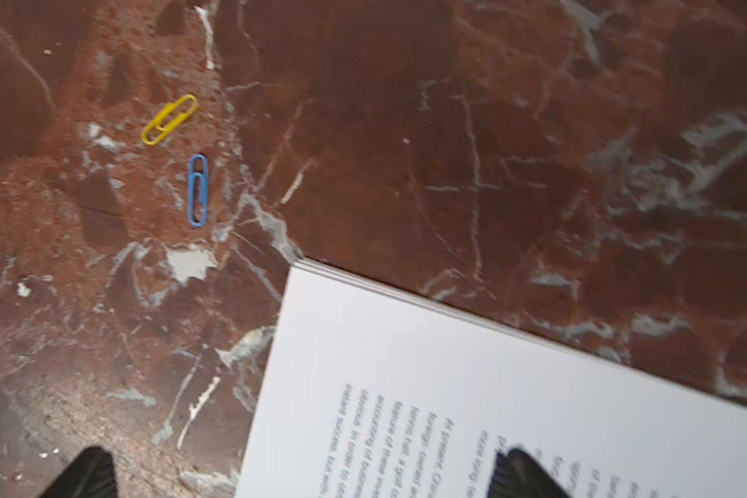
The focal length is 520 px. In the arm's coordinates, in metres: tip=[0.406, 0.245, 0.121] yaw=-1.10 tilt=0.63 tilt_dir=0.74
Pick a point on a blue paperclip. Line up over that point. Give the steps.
Blue paperclip: at (201, 160)
Where the gripper would land: (356, 357)
Error right in the picture ≈ -0.065 m
Error up in the picture ≈ 0.073 m
Picture right, in the arm's axes = (cos(yaw), sin(yaw)) = (cos(-1.10), sin(-1.10)) = (0.454, -0.891)
Picture up, in the arm's axes = (-sin(yaw), cos(yaw)) = (0.891, 0.454)
Move = error right × picture right + error up × picture up = -0.065 × (0.454, -0.891) + 0.073 × (0.891, 0.454) = (0.036, 0.091) m
Goal = tip + move = (0.406, 0.245) + (0.036, 0.091) = (0.442, 0.336) m
Length of the move = √(0.036² + 0.091²) = 0.098 m
Already lined up (within 0.02 m)? 0.098 ≥ 0.02, so no
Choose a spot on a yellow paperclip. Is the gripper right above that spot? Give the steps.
Yellow paperclip: at (165, 121)
Where the gripper would land: (356, 357)
Error right in the picture ≈ -0.082 m
Error up in the picture ≈ 0.089 m
Picture right, in the arm's axes = (cos(yaw), sin(yaw)) = (cos(-1.10), sin(-1.10)) = (0.454, -0.891)
Picture up, in the arm's axes = (-sin(yaw), cos(yaw)) = (0.891, 0.454)
Move = error right × picture right + error up × picture up = -0.082 × (0.454, -0.891) + 0.089 × (0.891, 0.454) = (0.042, 0.113) m
Goal = tip + move = (0.406, 0.245) + (0.042, 0.113) = (0.448, 0.358) m
Length of the move = √(0.042² + 0.113²) = 0.121 m
Lined up (within 0.02 m)? 0.121 ≥ 0.02, so no
